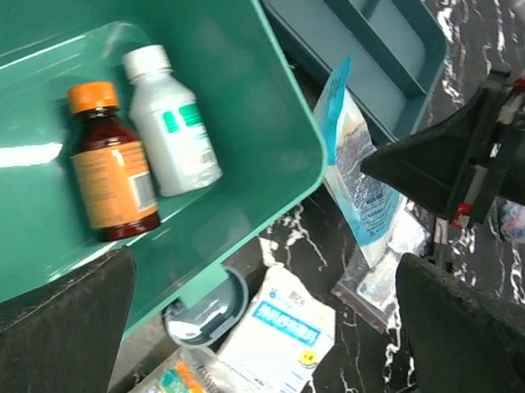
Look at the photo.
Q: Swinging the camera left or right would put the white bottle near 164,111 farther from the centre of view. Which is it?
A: Right
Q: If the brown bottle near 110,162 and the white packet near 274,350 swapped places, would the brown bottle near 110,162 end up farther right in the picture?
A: Yes
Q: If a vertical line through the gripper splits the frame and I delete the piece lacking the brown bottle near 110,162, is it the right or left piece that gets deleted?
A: Right
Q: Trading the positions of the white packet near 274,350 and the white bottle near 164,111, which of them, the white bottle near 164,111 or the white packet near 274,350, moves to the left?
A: The white packet
